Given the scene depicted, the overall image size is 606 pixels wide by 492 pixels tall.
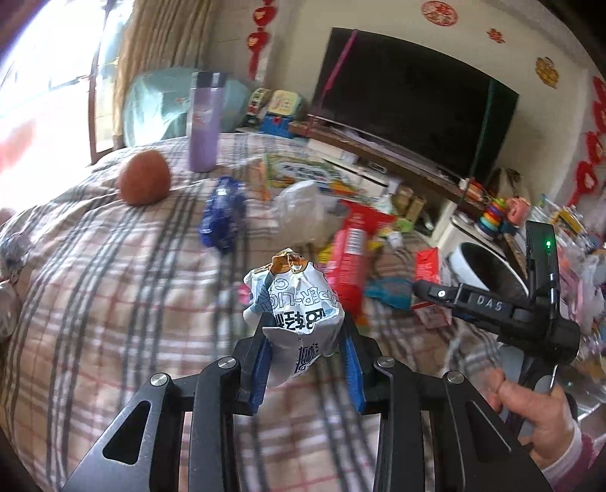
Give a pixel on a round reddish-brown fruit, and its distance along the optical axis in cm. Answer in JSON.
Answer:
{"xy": [143, 176], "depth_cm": 28.5}

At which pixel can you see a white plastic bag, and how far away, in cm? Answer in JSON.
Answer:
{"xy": [303, 206], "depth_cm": 28.3}

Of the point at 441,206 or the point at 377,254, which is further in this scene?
the point at 441,206

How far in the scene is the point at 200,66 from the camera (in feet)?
5.11

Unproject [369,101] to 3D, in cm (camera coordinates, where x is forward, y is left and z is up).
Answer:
(118.6, -38.0, 92.7)

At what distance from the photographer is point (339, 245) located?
0.707ft

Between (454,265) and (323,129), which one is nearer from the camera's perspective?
(454,265)

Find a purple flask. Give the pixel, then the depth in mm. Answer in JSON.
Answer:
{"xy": [203, 123], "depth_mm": 363}

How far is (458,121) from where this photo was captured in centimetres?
97.4

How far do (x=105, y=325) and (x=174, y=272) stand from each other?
0.10 m

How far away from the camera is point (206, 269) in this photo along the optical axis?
0.793 feet

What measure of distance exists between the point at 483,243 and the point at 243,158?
125.8 cm

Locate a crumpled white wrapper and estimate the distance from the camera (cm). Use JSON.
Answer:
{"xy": [297, 303], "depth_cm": 10.8}

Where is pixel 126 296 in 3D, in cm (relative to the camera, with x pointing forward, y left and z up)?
(18.9, 17.9, -4.0)

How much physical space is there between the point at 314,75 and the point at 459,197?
124.4 cm

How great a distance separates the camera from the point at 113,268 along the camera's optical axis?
0.680 feet

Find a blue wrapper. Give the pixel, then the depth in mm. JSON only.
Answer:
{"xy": [223, 214], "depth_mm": 249}

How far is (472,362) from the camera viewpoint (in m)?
0.21

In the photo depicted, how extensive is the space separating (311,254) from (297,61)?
1743mm

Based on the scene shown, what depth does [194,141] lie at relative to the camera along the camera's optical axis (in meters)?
0.38

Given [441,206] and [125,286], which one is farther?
[441,206]

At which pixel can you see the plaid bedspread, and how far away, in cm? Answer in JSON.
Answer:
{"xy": [113, 288], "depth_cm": 19.0}

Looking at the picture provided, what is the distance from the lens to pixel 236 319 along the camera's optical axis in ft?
0.68
